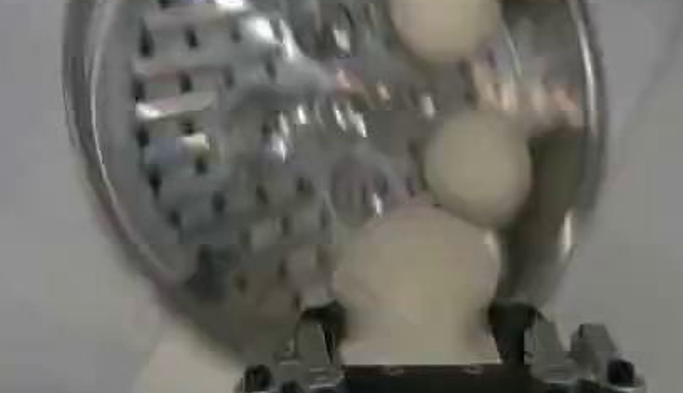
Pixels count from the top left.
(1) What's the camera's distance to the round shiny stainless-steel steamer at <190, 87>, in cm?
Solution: 30.9 cm
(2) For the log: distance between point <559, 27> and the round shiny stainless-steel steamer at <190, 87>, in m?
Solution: 0.226 m
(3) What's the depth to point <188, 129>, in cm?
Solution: 31.1 cm
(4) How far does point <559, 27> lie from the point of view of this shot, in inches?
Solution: 13.0 in
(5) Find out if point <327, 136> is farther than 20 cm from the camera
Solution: Yes
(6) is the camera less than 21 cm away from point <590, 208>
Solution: No
